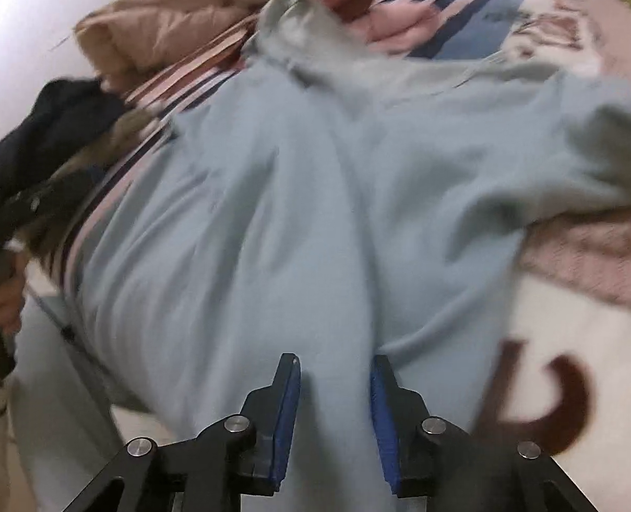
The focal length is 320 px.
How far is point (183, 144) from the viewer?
28.1cm

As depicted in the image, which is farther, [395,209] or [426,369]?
[395,209]

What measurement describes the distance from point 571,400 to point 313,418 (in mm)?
104

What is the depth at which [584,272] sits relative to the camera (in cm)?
11.0

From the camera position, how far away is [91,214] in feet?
0.998

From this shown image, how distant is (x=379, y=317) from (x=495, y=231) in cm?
6.6

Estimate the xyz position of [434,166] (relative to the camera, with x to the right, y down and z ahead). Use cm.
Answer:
(5.9, -4.6, 15.0)

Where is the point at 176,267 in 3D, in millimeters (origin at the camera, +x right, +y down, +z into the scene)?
(-89, 6, 193)

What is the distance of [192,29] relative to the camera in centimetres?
63.9

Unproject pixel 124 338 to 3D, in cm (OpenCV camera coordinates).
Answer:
(-12.9, 5.2, 18.3)

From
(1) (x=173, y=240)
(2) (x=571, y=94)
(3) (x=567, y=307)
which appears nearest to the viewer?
(3) (x=567, y=307)

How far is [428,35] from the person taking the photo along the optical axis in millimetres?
307

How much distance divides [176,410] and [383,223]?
0.147m

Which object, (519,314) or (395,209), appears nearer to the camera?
(519,314)

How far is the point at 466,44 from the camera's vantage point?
0.292m

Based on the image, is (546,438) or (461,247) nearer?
(546,438)

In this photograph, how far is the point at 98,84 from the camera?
35.1 cm

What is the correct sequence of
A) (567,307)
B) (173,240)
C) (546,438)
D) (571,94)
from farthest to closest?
(173,240) > (571,94) > (567,307) > (546,438)

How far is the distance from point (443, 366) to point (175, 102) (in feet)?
1.667

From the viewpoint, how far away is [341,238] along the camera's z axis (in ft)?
0.487

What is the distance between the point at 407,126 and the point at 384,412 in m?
0.162

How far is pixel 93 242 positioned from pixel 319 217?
0.241 metres

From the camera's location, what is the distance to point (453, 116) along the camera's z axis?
0.202m
